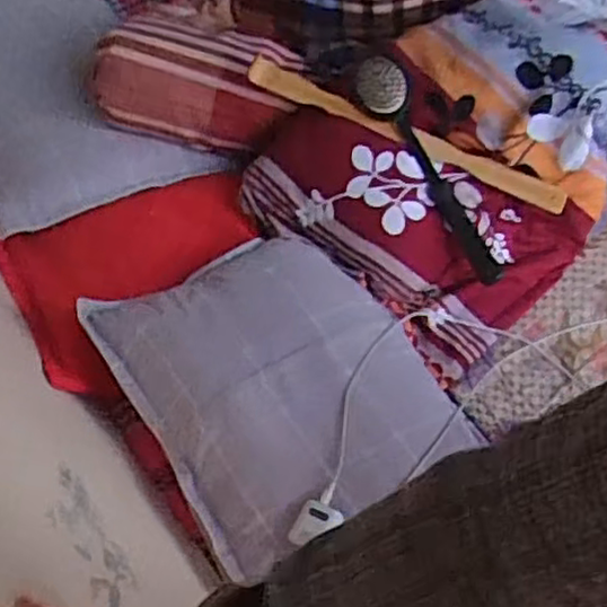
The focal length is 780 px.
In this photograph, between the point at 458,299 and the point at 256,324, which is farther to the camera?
the point at 458,299

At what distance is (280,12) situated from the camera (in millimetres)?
1240

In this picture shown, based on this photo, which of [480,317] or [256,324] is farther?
[480,317]

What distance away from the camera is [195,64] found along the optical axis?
1.16 m

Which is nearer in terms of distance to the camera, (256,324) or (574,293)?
(256,324)

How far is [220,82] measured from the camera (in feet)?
3.82

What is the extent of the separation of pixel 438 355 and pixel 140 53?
0.59 meters

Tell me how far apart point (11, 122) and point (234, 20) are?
14.08 inches

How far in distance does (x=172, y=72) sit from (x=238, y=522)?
66.2 centimetres

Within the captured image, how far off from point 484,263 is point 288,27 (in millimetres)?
505

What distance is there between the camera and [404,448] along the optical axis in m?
0.84

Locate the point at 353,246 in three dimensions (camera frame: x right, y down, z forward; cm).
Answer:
(6.6, -7.3, 103.5)

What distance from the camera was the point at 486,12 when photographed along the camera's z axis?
3.667 feet

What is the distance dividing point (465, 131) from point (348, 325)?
1.030 feet

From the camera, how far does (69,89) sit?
116.5 cm

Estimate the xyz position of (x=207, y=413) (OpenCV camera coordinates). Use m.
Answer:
(-0.108, 0.124, 0.874)

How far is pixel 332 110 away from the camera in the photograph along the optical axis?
1074 mm

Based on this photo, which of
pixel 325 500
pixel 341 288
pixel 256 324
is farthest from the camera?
pixel 341 288

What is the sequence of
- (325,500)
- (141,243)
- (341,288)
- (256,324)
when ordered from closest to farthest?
1. (325,500)
2. (256,324)
3. (341,288)
4. (141,243)

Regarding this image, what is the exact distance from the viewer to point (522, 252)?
3.554 feet

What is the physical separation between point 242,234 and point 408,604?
0.79 metres

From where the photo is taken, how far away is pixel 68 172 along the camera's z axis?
3.872 ft

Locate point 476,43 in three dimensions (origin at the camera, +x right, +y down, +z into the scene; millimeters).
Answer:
(236, -351, 1089)
